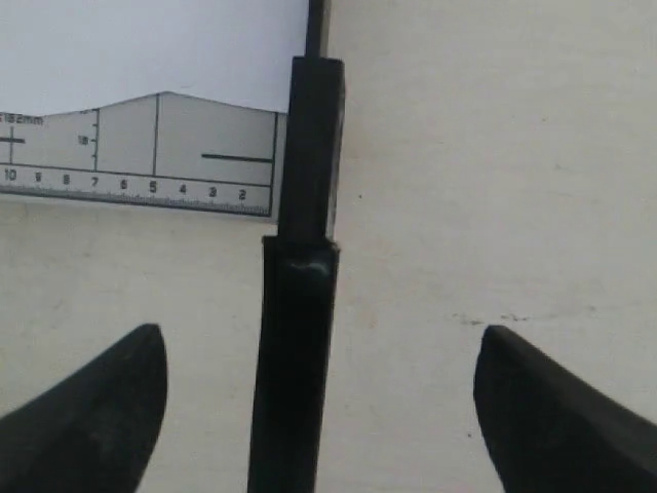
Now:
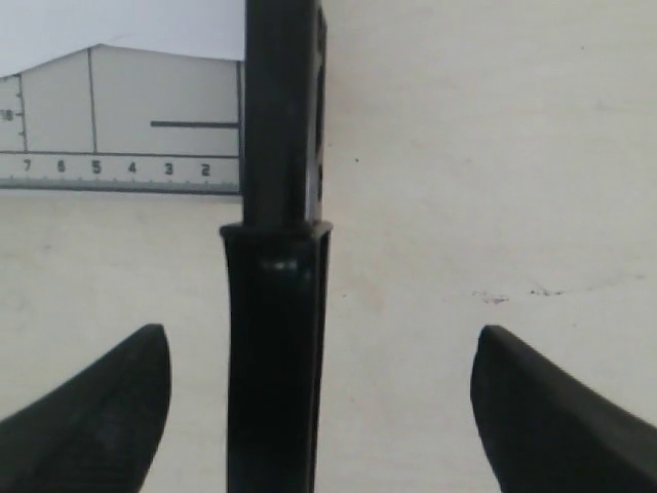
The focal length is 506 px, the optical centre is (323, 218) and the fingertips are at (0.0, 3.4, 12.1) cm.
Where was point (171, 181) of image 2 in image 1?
[214, 202]
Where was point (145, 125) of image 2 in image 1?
[197, 157]
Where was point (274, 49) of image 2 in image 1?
[311, 105]
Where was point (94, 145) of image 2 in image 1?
[154, 169]
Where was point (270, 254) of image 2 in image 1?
[299, 259]
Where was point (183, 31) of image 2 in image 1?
[235, 86]
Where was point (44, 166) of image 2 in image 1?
[109, 183]
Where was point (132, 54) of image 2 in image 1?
[193, 101]
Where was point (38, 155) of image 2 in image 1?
[105, 174]
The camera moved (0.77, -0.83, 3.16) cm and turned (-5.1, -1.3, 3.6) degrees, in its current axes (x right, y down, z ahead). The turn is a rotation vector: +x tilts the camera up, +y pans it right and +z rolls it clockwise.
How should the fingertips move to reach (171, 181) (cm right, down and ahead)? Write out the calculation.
Match in image 1: (214, 202)
Lens distortion: small
Corrected for the turn = (214, 202) rotated by (5.1, 1.3, -3.6) degrees = (223, 163)
Shift in x = 223 - 171 = 52 px
Pixels from centre = 223 - 323 = -100 px
Depth = (focal length · move right - pixels from centre · move ahead) / shift = (506 · 0.77 - (-100) · 3.16) / 52 = (389.62 - (-316)) / 52 = 705.62 / 52 = 13.6 cm
Right of the camera = (x - centre x) · depth / focal length = (171 - 323) · 13.6 / 506 = -4.1 cm
Down from the camera = (y - centre y) · depth / focal length = (181 - 218) · 13.6 / 506 = -1.0 cm
From the fingertips = (right, down, depth) - fingertips = (-4.1, -1.0, 13.6) - (0.0, 3.4, 12.1) = (-4.1, -4.4, 1.5) cm
Is that point where the fingertips would close? no
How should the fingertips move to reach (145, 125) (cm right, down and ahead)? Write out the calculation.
Match in image 1: (197, 157)
Lens distortion: small
Corrected for the turn = (197, 157) rotated by (5.1, 1.3, -3.6) degrees = (202, 119)
Shift in x = 202 - 145 = 57 px
Pixels from centre = 202 - 323 = -121 px
Depth = (focal length · move right - pixels from centre · move ahead) / shift = (506 · 0.77 - (-121) · 3.16) / 57 = (389.62 - (-382.36)) / 57 = 771.98 / 57 = 13.5 cm
Right of the camera = (x - centre x) · depth / focal length = (145 - 323) · 13.5 / 506 = -4.7 cm
Down from the camera = (y - centre y) · depth / focal length = (125 - 218) · 13.5 / 506 = -2.5 cm
From the fingertips = (right, down, depth) - fingertips = (-4.7, -2.5, 13.5) - (0.0, 3.4, 12.1) = (-4.7, -5.9, 1.4) cm
Is that point where the fingertips would close? no
